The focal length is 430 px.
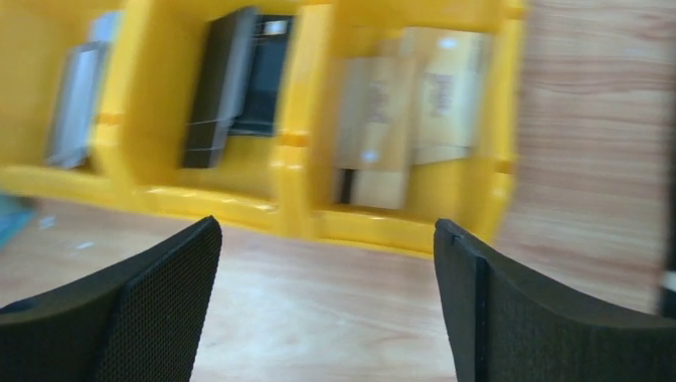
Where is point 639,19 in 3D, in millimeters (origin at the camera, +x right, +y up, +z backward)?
(217, 123, -300)

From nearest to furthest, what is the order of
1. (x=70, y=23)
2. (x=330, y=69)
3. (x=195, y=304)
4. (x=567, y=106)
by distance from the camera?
(x=195, y=304) < (x=330, y=69) < (x=567, y=106) < (x=70, y=23)

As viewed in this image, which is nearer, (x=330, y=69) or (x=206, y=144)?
(x=330, y=69)

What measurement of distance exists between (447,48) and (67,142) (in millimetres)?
295

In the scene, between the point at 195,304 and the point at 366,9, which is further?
the point at 366,9

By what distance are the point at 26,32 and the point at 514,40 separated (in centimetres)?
35.3

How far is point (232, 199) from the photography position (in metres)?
0.28

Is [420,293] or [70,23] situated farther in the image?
[70,23]

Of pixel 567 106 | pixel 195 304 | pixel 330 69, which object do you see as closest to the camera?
pixel 195 304

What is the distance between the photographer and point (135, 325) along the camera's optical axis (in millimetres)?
91

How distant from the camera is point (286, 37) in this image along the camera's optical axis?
0.32 metres

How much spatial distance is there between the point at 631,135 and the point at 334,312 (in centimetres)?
24.0

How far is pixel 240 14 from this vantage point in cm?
31.7

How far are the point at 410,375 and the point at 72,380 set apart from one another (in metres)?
0.26

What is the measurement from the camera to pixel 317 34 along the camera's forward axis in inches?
10.06

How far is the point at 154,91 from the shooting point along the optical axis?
0.30 meters

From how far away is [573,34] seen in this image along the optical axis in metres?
0.31

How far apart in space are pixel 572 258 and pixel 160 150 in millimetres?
296

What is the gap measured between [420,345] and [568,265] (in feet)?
0.37

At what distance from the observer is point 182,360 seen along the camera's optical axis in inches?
4.68

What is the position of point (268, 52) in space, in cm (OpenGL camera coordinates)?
(-5.1, 10.2, -31.7)

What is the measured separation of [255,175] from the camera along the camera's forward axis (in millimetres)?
327

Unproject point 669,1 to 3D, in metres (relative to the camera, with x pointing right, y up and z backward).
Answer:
(0.237, 0.136, -0.298)
